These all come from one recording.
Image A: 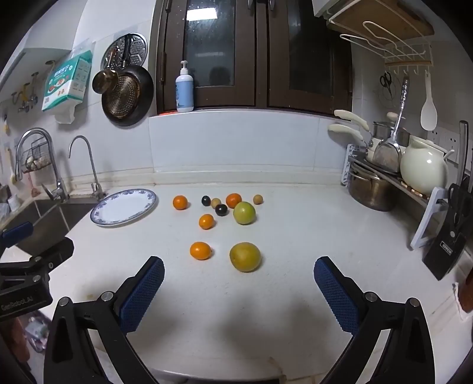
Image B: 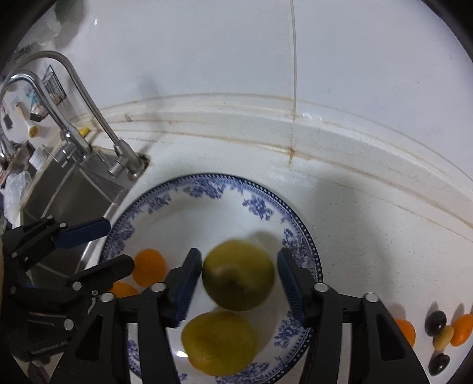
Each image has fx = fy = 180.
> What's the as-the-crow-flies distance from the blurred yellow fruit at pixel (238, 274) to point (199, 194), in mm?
About 104 millimetres apart.
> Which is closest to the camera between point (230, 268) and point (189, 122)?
It looks like point (230, 268) is nearer.
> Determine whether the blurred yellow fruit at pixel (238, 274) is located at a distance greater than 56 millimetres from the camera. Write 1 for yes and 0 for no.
1
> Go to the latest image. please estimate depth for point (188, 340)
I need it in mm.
About 84 millimetres from the camera.
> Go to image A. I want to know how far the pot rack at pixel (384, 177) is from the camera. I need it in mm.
Around 395 millimetres.
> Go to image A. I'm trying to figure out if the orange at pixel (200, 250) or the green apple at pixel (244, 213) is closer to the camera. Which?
The orange, I think.
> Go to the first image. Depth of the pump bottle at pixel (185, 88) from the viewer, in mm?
About 495 millimetres from the camera.
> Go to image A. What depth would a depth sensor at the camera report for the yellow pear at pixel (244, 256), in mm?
Looks like 273 millimetres.
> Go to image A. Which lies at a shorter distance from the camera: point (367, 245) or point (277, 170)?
Point (367, 245), it seems.
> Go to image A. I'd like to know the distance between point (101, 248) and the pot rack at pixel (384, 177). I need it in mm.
Close to 749 millimetres.
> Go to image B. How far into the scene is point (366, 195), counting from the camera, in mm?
164 millimetres.
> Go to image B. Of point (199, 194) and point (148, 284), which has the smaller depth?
Point (148, 284) sits closer.
